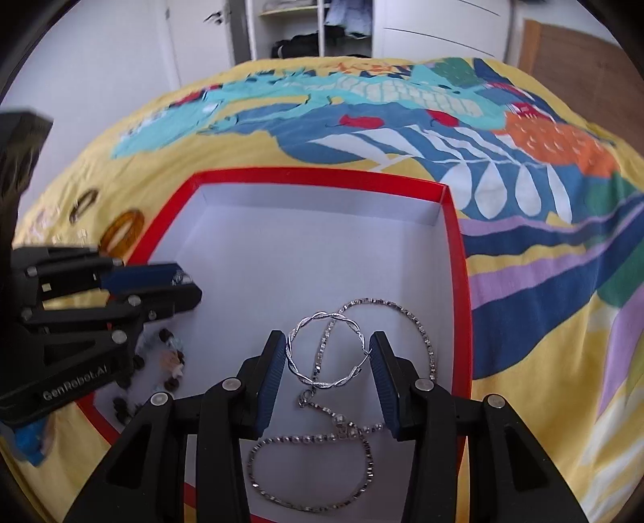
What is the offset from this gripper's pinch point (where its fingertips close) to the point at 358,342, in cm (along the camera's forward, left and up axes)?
(0.2, -1.6, 0.0)

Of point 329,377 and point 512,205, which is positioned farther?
point 512,205

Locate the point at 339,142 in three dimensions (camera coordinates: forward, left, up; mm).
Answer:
(223, -11, 131)

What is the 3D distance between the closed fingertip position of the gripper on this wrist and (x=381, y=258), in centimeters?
6.5

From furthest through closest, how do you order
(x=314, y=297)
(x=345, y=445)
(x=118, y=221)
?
(x=118, y=221) > (x=314, y=297) > (x=345, y=445)

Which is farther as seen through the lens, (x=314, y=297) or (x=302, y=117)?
(x=302, y=117)

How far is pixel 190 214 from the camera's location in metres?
0.182

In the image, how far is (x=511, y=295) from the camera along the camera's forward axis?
13.2 centimetres

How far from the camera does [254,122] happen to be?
30.3 centimetres

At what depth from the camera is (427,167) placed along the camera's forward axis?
8.24 inches

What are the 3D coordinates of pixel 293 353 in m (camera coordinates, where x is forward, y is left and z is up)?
(0.129, 0.019, -0.043)

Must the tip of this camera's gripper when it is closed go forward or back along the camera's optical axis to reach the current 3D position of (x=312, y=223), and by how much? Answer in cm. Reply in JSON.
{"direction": "forward", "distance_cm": 4.7}

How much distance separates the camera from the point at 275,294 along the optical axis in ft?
0.487

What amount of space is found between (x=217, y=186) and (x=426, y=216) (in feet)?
0.536

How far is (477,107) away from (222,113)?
50.9 centimetres

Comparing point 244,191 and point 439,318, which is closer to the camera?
point 439,318

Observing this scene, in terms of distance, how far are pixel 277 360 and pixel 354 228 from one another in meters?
0.109

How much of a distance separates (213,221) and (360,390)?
16.6 centimetres

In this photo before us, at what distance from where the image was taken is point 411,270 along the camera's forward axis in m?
0.151

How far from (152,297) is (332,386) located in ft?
0.346

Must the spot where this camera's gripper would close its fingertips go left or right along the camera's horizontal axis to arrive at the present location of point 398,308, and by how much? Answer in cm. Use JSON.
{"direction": "right", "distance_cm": 3.9}

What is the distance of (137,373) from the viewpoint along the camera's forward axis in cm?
11.9

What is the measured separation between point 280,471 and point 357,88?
0.569 meters

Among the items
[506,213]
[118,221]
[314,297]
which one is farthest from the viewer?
[118,221]

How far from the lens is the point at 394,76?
0.490m

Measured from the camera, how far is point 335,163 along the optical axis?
212mm

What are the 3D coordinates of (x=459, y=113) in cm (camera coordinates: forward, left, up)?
(33.5, -23.8, 29.3)
